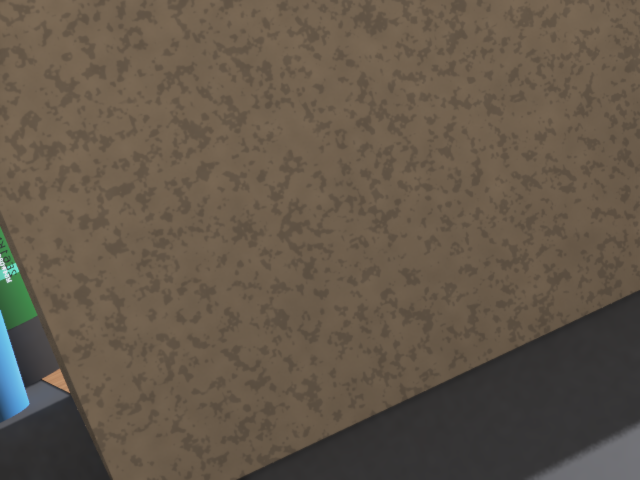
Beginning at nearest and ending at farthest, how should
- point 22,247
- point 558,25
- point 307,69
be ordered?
point 22,247 → point 307,69 → point 558,25

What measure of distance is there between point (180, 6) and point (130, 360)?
0.125 m

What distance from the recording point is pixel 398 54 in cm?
42.4

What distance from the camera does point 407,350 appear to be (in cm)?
42.8

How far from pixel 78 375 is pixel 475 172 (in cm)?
16.4

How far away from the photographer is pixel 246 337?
41.1cm

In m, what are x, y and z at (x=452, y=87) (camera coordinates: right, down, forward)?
(0.050, -0.057, 0.431)

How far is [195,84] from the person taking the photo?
1.322 feet

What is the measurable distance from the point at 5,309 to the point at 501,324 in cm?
43.3

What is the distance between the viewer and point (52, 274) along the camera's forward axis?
391mm

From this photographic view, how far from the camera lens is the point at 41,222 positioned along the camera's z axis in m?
0.389

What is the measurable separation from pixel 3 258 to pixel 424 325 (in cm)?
42.7

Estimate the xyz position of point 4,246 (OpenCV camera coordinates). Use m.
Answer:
(-0.214, 0.004, 0.777)

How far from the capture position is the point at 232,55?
0.406 meters

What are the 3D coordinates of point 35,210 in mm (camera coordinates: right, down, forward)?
(-97, -10, 389)

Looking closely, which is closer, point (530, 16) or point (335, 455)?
point (335, 455)

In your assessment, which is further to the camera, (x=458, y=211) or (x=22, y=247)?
(x=458, y=211)

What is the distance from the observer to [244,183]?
1.342 ft

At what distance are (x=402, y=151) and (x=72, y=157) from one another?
0.394ft

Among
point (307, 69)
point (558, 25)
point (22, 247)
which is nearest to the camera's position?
point (22, 247)

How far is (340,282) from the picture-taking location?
0.420 m

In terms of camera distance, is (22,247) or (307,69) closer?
(22,247)

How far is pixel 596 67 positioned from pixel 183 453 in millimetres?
216
